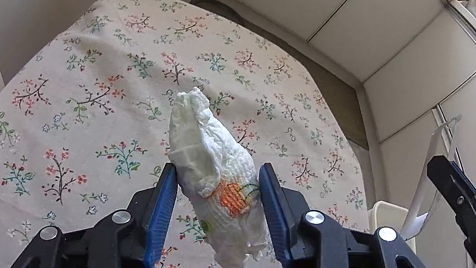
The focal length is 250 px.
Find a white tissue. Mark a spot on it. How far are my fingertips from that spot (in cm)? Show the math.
Where the fingertips would meet: at (219, 175), depth ≈ 13.1 cm
White tissue: at (216, 171), depth ≈ 10.7 cm
Ahead = object depth − fingertip depth = 10.7 − 13.1 = -2.4 cm
Right of the fingertips ≈ -0.1 cm
Down from the fingertips ≈ -0.8 cm
Straight-line distance = √(ahead² + right² + down²) = √((-2.4)² + (-0.1)² + (-0.8)²) = 2.5 cm
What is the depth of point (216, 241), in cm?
10.8
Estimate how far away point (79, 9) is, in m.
0.588
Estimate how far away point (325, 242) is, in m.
0.062
